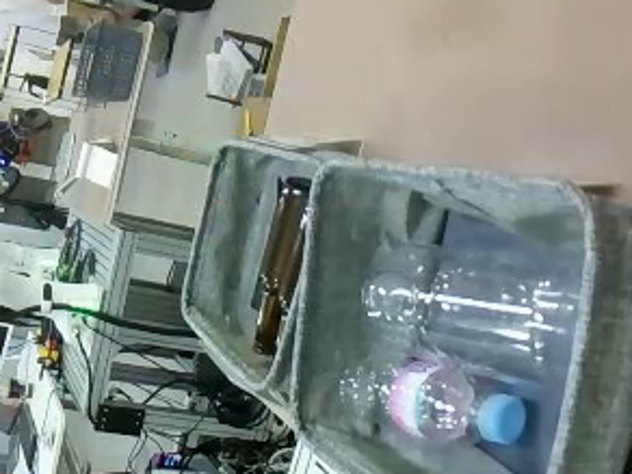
<question>Compared with the spot at column 169, row 44, is the spot at column 347, row 401 closer to the camera? (yes/no)</question>
<answer>yes</answer>
<question>Between the spot at column 169, row 44 and the spot at column 228, row 260, how far is it, in cm? No need to be exact.</question>
<answer>429 centimeters</answer>
<question>What depth does the camera see the spot at column 228, row 260 at, in cm? No need to be exact.</question>
<answer>93 centimeters</answer>
<question>Compute the depth of the spot at column 520, row 332 in camera coordinates. (Unit: cm) No need to be exact.</question>
<answer>52 centimeters</answer>
